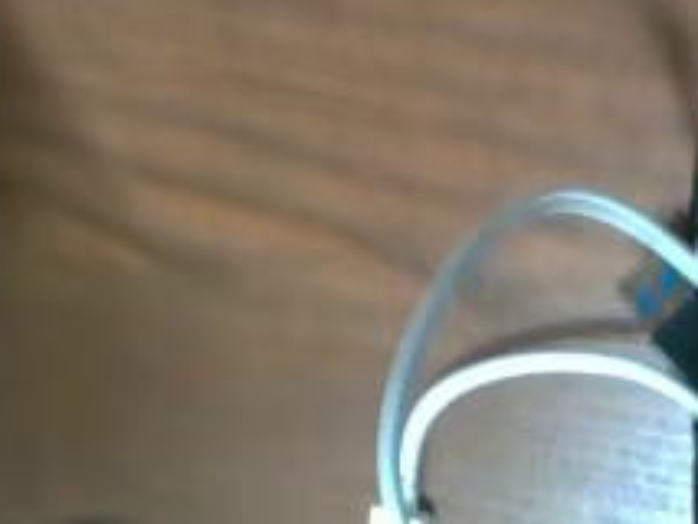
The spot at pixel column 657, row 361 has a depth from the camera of 0.215 m.
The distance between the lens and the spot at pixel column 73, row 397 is 0.308 m.
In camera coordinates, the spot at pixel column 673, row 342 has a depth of 0.198 m.
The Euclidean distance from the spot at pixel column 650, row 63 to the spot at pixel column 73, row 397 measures 0.184 m.
